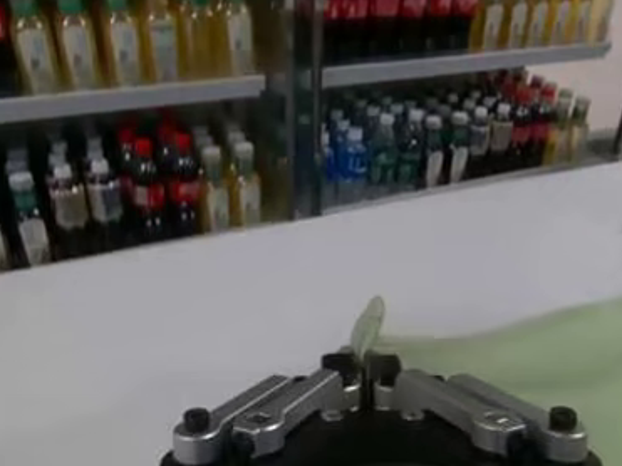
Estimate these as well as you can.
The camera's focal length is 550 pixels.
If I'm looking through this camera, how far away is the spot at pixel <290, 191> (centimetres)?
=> The spot at pixel <290, 191> lies at roughly 119.2 centimetres from the camera.
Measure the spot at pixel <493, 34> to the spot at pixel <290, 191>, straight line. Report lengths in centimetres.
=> The distance separating the spot at pixel <493, 34> and the spot at pixel <290, 191> is roughly 63.5 centimetres.
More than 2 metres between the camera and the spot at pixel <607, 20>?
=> no
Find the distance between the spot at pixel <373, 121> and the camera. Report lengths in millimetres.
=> Seen from the camera, the spot at pixel <373, 121> lies at a depth of 1313 millimetres.
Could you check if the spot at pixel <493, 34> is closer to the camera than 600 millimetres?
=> no
